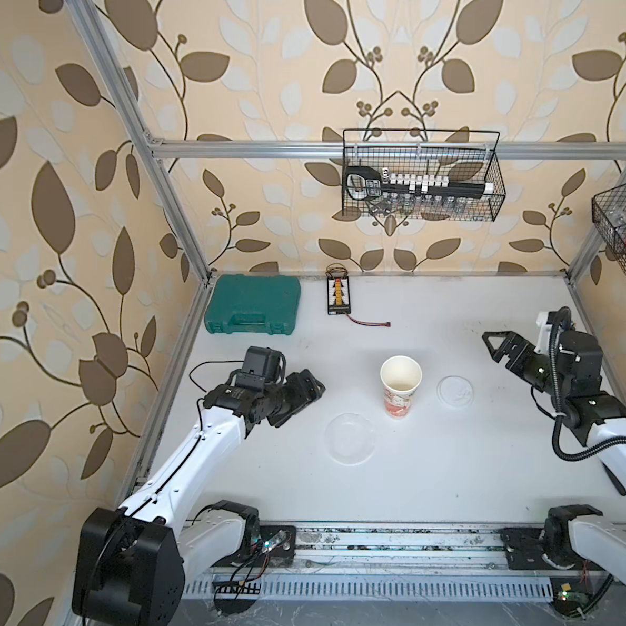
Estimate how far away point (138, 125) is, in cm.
89.3
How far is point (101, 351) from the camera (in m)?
0.801
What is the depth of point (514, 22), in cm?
76.1
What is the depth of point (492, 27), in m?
0.763
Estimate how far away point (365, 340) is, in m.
1.090
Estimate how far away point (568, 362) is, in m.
0.630
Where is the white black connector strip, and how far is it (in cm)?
(403, 181), 83.0 cm
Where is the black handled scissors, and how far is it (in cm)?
(368, 173), 82.0 cm
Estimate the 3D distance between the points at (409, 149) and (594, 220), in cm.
46.3
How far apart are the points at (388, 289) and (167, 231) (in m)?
0.662
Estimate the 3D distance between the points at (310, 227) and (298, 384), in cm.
55.0
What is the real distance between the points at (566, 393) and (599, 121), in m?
0.680
